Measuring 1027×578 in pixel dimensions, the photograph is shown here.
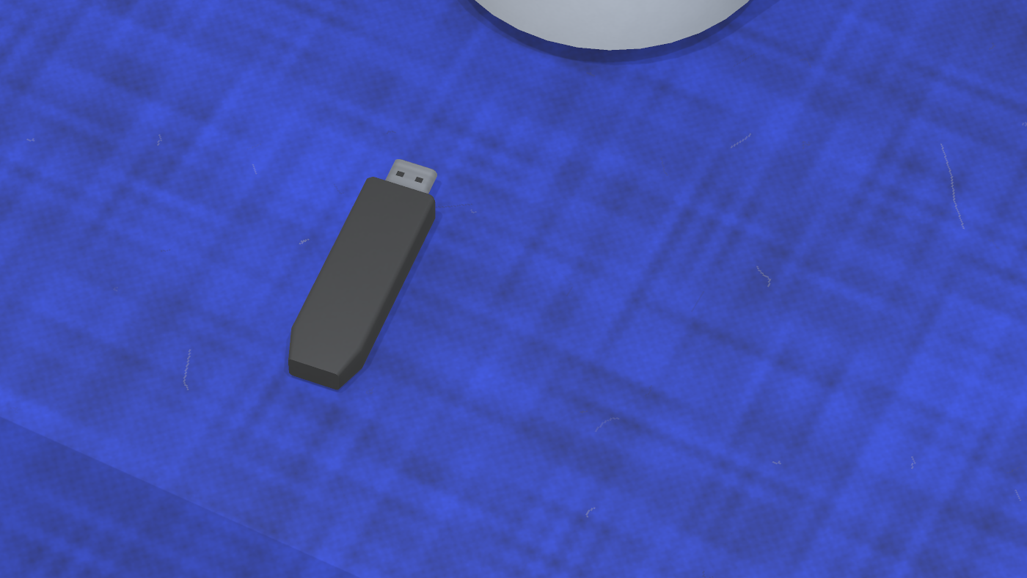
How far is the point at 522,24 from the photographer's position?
0.687 m

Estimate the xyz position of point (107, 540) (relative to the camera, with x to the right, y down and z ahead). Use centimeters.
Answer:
(-6.9, 4.3, 63.2)

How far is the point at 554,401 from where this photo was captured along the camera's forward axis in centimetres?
64.9

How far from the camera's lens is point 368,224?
0.662m

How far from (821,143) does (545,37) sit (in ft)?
0.179

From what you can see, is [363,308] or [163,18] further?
[163,18]

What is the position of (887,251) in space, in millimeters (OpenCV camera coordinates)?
(67, -7, 668)

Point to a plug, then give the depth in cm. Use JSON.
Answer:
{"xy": [362, 276], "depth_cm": 65.5}

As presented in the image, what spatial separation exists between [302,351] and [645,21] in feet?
0.301

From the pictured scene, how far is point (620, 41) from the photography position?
2.245 ft

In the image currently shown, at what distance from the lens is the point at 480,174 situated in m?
0.677

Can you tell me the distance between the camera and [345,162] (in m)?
0.678

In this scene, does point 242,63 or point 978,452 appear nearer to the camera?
point 978,452

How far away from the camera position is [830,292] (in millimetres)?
663

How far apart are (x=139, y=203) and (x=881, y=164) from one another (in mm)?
135

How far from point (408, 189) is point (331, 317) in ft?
0.101

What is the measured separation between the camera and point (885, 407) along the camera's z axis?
64.9 cm
